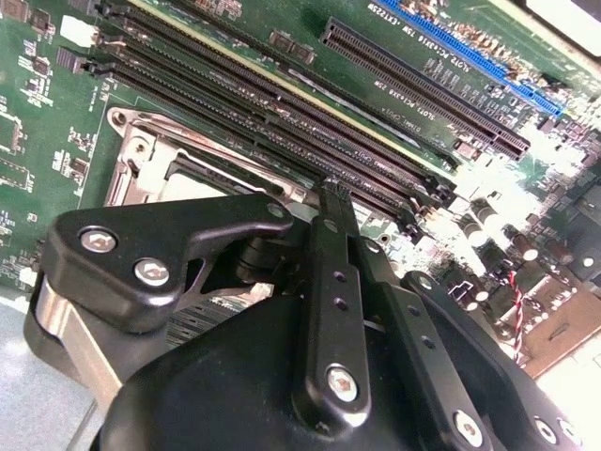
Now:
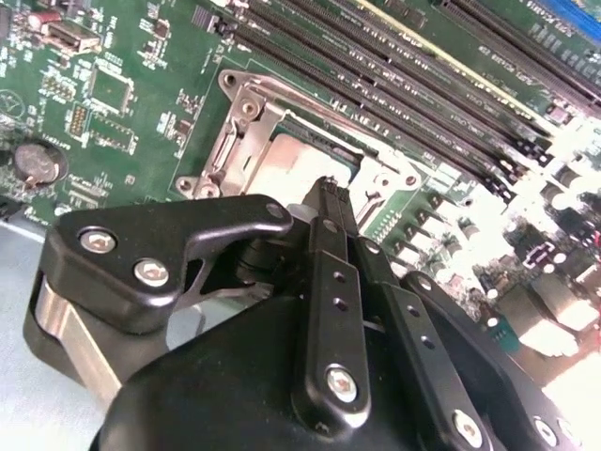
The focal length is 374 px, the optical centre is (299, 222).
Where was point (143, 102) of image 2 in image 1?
[34, 140]
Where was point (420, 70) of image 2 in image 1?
[312, 107]
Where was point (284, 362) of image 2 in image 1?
on the gripper
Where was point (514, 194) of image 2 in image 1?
[423, 233]
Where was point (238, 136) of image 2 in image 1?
[134, 175]
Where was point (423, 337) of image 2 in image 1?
on the gripper
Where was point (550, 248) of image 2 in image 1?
[469, 287]
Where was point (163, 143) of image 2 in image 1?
[61, 181]
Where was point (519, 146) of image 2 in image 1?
[427, 182]
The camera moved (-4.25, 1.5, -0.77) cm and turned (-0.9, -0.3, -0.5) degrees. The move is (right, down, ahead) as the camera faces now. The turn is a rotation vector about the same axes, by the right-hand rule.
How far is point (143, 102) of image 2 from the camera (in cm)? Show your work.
Match in image 1: (34, 140)
Lens distortion: small
Without the rotation = (34, 140) rotated by (0.9, 0.3, 0.5) degrees = (37, 132)
Disparity in x = 37 - 143 = -106 px
Pixels from centre = 37 - 299 = -262 px
Depth = (focal length * move right - pixels from centre * move ahead) / disparity = (374 * (-4.25) - (-262) * (-0.77)) / (-106) = (-1589.5 - 201.74) / (-106) = -1791.24 / (-106) = 16.9 cm
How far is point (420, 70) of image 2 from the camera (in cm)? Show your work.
Match in image 1: (312, 107)
Lens distortion: small
Without the rotation = (312, 107) rotated by (0.9, 0.3, 0.5) degrees = (315, 101)
Disparity in x = 315 - 420 = -105 px
Pixels from centre = 315 - 299 = 16 px
Depth = (focal length * move right - pixels from centre * move ahead) / disparity = (374 * (-4.25) - 16 * (-0.77)) / (-105) = (-1589.5 - (-12.32)) / (-105) = -1577.18 / (-105) = 15.0 cm
